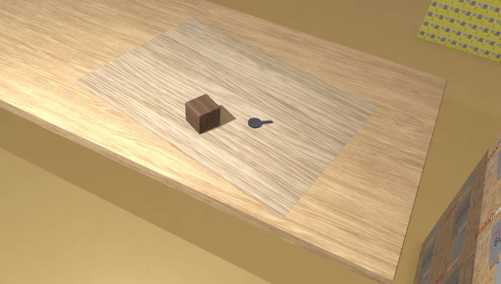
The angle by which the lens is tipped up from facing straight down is 45 degrees.
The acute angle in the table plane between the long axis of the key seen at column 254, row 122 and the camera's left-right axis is 10 degrees.
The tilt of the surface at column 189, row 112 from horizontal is 90 degrees.
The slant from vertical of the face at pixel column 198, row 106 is 90 degrees.
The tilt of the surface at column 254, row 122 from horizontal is 1 degree.
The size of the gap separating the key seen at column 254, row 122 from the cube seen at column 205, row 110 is 5.9 cm.
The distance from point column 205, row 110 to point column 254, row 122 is 11.2 cm.
